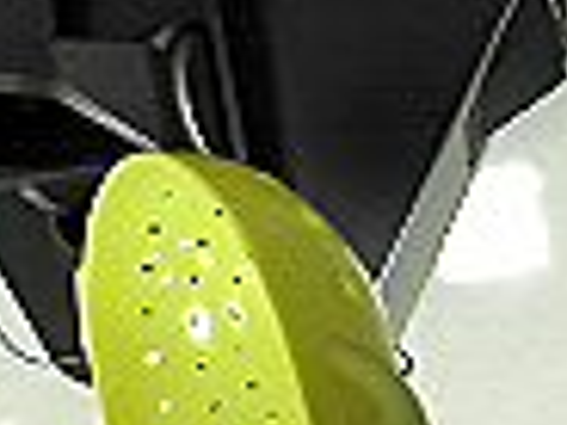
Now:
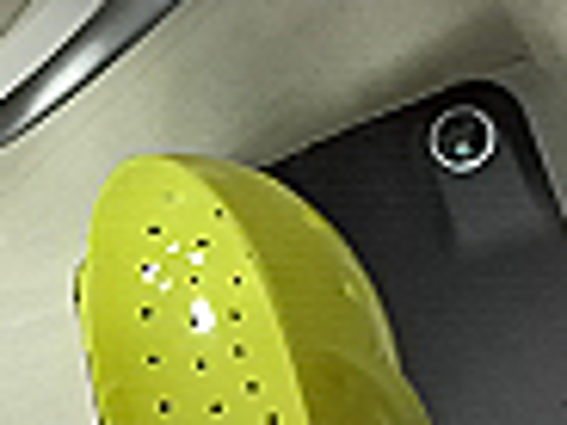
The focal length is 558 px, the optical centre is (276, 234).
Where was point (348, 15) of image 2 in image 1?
out of view
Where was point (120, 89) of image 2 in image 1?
out of view
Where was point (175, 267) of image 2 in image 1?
moved
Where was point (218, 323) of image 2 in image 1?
moved
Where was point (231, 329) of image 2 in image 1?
moved
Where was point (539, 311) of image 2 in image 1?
out of view
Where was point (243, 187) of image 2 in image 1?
moved
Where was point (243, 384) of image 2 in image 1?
moved
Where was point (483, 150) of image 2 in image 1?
out of view
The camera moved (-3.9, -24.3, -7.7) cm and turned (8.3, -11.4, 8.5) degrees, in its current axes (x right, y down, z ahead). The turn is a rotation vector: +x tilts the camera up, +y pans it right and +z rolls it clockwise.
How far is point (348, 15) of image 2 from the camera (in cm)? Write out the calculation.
Match in image 1: out of view, so can't triangulate
Estimated depth ~ 81.3 cm
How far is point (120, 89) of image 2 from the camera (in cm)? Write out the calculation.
Match in image 1: out of view, so can't triangulate
Estimated depth ~ 109.0 cm
